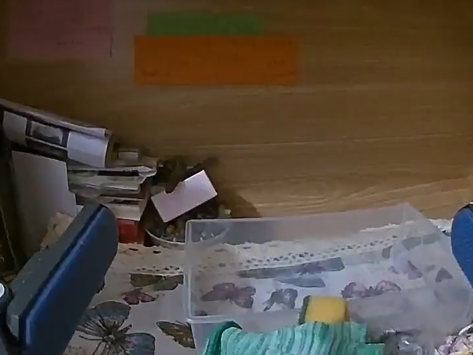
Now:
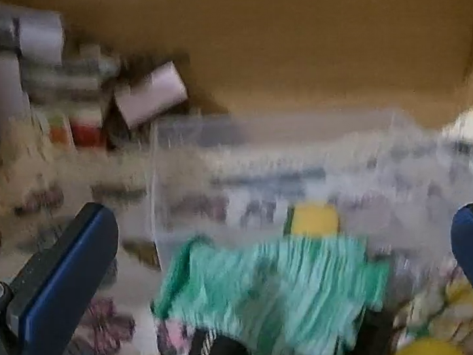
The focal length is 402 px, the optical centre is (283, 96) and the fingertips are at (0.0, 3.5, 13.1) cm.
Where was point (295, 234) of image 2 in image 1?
[308, 322]
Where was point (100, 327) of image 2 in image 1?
out of view
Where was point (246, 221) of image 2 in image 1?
[270, 307]
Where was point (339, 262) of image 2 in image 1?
[343, 343]
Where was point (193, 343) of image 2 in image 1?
out of view
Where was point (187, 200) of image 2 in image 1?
[217, 289]
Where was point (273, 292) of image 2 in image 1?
out of view
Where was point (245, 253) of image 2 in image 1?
[267, 336]
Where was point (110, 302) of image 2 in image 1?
out of view
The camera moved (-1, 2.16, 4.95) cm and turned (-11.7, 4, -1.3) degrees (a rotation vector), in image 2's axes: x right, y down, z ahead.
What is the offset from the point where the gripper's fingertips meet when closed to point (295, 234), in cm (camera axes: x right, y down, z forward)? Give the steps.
Same point in image 1: (308, 322)
Lens distortion: too large to triangulate
Estimated depth ≈ 20.0 cm
Right of the camera ≈ 0.6 cm
Down from the camera ≈ 7.2 cm
Offset = (right, down, depth) - fingertips = (0.6, 7.2, 20.0) - (0.0, 3.5, 13.1) = (0.6, 3.7, 6.9) cm
Between the fingers? no
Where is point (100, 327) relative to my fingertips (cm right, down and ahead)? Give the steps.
Same point in image 1: out of view, so can't triangulate
Estimated depth ≈ 22.0 cm
Right of the camera ≈ -12.5 cm
Down from the camera ≈ 15.7 cm
Offset = (right, down, depth) - fingertips = (-12.5, 15.7, 22.0) - (0.0, 3.5, 13.1) = (-12.5, 12.2, 8.9) cm
Between the fingers? no
